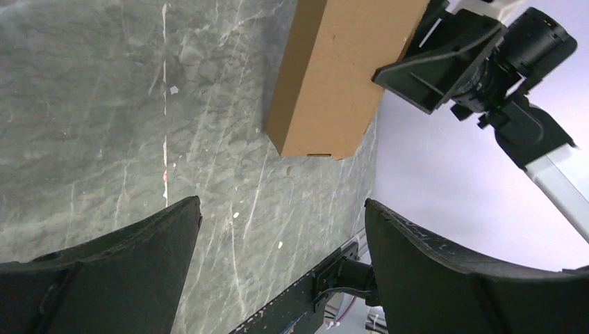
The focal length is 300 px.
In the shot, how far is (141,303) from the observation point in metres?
0.09

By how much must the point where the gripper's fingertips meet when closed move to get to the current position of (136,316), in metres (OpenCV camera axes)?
(-0.041, 0.027, -0.060)

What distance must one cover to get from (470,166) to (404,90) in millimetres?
497

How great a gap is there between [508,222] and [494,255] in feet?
0.28

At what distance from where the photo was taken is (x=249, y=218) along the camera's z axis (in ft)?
1.12

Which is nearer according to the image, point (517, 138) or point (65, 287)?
point (65, 287)

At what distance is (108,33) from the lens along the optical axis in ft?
0.64

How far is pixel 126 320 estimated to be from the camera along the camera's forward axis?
0.274 ft

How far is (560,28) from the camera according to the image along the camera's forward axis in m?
0.32

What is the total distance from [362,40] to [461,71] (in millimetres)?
112

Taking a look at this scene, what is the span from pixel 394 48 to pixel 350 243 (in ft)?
1.51

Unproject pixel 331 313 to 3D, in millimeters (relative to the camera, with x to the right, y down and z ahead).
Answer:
(74, 280, 580)

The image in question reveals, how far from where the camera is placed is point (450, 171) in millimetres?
718

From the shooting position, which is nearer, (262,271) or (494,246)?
(262,271)

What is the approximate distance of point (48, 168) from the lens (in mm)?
174

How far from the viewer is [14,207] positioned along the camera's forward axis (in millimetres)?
164

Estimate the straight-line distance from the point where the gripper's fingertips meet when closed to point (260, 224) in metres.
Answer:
0.22

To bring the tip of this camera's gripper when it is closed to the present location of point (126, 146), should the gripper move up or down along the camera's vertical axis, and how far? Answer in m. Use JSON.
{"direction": "up", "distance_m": 0.033}

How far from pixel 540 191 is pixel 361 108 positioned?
1.880ft

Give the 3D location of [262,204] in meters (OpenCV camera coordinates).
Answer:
(-0.037, 0.042, 0.360)

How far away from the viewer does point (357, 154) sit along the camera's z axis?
621 millimetres

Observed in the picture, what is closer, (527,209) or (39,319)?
(39,319)

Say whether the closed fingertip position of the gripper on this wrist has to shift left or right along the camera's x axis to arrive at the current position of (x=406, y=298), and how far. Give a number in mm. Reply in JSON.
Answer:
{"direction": "right", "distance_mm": 42}

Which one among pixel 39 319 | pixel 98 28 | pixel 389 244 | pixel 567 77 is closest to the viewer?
pixel 39 319

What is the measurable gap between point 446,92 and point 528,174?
0.17 metres

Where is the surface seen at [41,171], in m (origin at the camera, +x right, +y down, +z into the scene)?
(-0.146, 0.002, 0.172)

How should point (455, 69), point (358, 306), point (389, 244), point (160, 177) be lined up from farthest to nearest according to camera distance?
point (358, 306)
point (455, 69)
point (160, 177)
point (389, 244)
